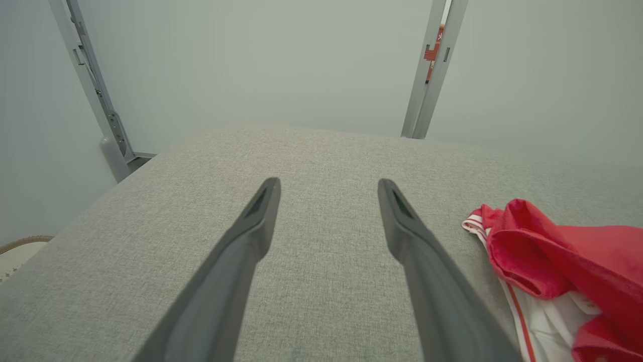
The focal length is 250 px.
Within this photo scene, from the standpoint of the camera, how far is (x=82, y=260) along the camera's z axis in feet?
0.691

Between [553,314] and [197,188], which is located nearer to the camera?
[553,314]

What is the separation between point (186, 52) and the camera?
2.334ft

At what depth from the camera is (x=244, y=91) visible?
2.484ft

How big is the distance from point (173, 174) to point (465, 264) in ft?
1.175

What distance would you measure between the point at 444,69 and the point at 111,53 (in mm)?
1000

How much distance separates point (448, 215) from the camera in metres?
0.271

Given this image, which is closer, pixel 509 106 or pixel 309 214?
pixel 309 214

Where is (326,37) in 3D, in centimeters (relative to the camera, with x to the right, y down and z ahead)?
(0.9, -36.2, 65.2)

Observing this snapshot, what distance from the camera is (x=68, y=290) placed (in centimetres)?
18.7

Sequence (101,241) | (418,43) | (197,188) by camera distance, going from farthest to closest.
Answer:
(418,43) > (197,188) > (101,241)

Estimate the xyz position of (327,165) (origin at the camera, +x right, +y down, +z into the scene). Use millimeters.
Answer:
(6, -10, 346)

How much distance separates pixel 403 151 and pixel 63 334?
1.412ft

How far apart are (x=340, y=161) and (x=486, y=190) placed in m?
0.194

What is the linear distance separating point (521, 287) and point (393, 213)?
166 mm

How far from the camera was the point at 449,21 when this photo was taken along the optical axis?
60.2cm

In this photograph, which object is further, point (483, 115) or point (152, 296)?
point (483, 115)

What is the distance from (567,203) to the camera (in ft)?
0.984

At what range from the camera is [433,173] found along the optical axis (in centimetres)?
34.1

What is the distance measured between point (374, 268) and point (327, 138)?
0.270m

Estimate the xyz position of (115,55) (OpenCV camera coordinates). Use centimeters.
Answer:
(-65.0, -36.6, 73.5)

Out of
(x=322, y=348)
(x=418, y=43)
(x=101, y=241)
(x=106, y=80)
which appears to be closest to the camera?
(x=322, y=348)

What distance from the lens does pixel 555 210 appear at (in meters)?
0.286
